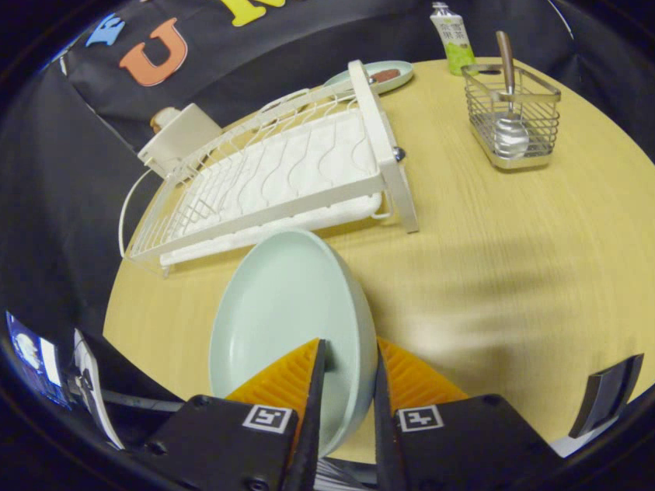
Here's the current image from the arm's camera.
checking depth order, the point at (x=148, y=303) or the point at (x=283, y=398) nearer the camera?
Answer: The point at (x=283, y=398)
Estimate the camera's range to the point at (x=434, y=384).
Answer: 8.3cm
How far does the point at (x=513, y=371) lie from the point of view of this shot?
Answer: 11.0cm
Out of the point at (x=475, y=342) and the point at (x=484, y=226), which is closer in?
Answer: The point at (x=475, y=342)
